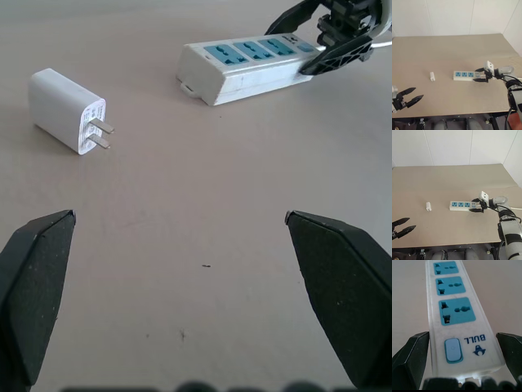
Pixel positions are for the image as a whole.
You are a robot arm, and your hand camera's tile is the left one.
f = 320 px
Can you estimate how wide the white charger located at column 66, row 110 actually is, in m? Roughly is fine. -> Somewhere near 0.05m.
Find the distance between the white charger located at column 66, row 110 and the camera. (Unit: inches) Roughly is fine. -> Roughly 8in.
